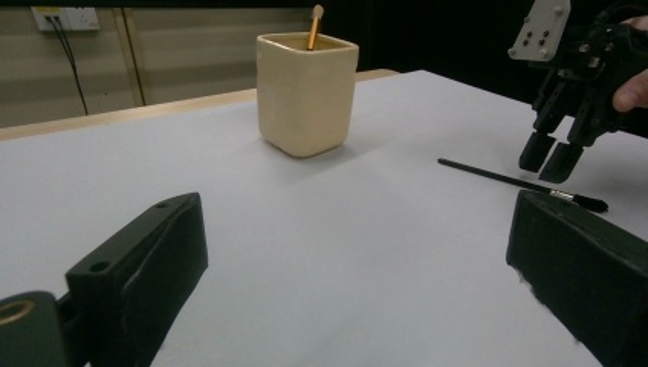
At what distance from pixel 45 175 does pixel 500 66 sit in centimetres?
112.4

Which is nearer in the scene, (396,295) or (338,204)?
(396,295)

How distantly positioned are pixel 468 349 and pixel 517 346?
31 mm

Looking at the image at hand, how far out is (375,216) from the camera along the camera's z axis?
0.916 ft

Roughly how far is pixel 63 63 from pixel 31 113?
8.25 inches

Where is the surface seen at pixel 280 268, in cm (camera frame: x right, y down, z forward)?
(-2.9, 5.8, 22.4)

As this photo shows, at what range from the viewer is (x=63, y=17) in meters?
1.086

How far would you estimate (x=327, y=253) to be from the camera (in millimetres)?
239

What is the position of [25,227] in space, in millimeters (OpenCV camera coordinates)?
(-214, 31, 236)

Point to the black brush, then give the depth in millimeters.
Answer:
(506,179), 344 millimeters

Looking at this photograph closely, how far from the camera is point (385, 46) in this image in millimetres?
1420

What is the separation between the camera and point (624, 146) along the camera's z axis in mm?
450

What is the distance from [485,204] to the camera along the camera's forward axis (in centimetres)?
30.9

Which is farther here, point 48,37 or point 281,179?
point 48,37

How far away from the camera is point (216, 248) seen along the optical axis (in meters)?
0.234

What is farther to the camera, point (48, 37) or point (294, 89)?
point (48, 37)

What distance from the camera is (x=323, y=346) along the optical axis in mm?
180

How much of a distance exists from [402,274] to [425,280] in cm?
1.6

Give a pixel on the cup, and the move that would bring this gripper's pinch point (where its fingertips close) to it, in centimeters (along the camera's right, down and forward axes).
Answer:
(306, 92), offset (-2.6, -9.0, 19.0)
